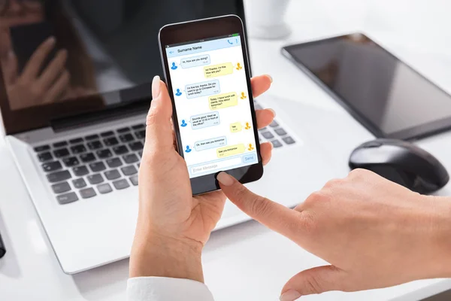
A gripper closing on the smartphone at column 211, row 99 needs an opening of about 6.9 centimetres.
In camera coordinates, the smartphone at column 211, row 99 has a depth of 72.8 centimetres.
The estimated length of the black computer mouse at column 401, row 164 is 9.6 centimetres.
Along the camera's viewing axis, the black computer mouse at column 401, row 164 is 79.4 centimetres out.
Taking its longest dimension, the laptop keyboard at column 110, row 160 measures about 24.6 centimetres.
